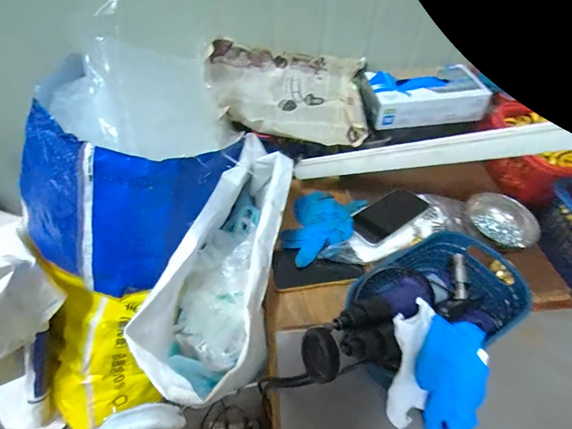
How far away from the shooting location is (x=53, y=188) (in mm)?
426

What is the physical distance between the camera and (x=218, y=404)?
83.7 centimetres

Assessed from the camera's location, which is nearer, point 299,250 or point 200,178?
point 200,178

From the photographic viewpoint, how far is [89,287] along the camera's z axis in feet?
1.653

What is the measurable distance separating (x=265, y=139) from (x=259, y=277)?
0.975 ft

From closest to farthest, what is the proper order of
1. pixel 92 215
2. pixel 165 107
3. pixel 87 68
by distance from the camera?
pixel 87 68, pixel 92 215, pixel 165 107

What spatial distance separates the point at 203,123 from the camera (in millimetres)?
515

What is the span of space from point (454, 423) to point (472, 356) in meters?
0.074

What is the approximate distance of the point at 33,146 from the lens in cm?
43.1

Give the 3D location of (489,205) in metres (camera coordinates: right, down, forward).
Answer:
(0.343, -0.015, 0.522)

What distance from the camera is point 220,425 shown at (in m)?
0.804

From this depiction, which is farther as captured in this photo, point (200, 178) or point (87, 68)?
point (200, 178)

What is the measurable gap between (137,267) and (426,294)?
1.412 feet

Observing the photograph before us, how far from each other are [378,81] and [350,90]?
65mm

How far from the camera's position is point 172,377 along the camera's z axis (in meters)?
0.329

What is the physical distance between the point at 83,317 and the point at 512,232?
30.34 inches

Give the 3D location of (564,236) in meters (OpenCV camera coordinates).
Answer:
(0.413, 0.033, 0.458)

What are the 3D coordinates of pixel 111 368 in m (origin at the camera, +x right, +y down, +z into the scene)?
(-0.361, 0.319, 0.639)

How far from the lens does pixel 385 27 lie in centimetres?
61.7

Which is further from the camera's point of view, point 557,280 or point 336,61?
point 336,61

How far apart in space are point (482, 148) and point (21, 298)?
67.6cm

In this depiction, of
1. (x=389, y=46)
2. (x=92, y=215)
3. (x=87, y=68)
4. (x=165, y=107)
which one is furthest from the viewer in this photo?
(x=389, y=46)

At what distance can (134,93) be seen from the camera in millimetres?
416
